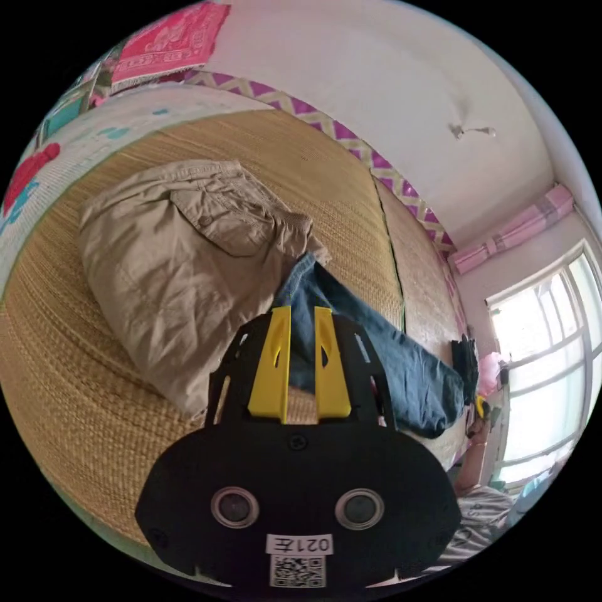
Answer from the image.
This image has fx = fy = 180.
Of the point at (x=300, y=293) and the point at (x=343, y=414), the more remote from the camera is the point at (x=300, y=293).
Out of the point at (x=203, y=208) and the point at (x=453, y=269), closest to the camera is the point at (x=203, y=208).
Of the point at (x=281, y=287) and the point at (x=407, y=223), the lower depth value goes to the point at (x=281, y=287).
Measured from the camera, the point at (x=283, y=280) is 0.28 meters away.
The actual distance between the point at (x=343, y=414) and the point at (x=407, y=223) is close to 1.68 meters.
